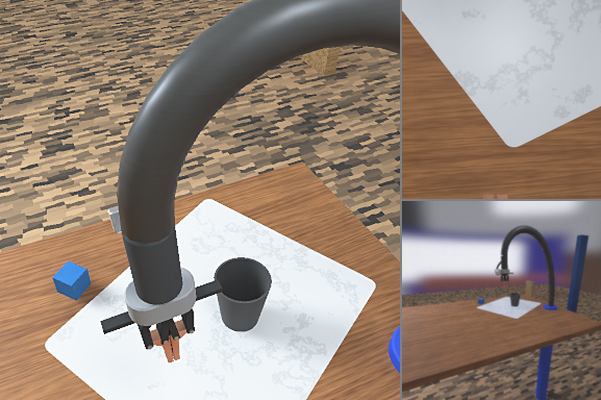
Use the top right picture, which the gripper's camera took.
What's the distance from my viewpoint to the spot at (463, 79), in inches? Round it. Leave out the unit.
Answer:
10
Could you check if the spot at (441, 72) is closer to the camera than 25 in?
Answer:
yes
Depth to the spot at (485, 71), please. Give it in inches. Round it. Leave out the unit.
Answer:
10
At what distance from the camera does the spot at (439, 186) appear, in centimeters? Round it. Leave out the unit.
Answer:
35
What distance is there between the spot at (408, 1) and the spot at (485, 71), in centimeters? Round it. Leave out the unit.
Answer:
10
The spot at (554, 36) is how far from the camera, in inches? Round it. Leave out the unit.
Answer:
10
